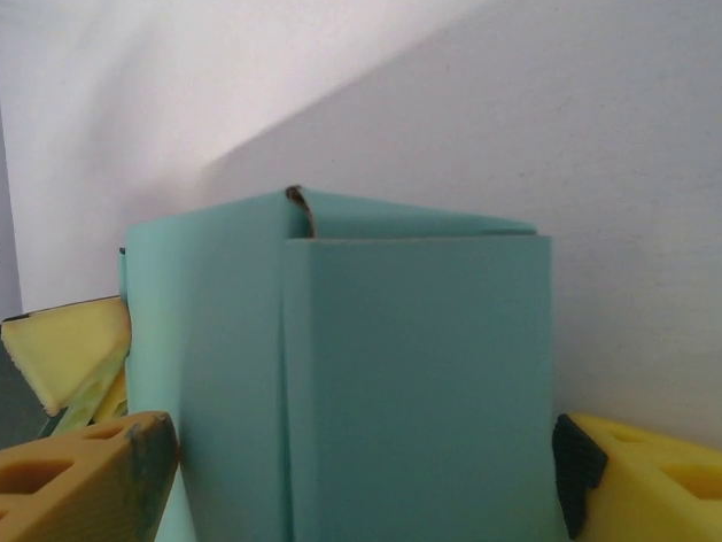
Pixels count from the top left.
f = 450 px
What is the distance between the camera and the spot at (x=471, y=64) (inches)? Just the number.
4.1
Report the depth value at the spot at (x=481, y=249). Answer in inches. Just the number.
2.6
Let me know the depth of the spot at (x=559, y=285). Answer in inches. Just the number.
3.7
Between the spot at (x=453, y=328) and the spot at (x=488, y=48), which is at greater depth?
spot at (x=488, y=48)
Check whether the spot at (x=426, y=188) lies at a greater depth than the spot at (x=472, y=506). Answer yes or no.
Yes.
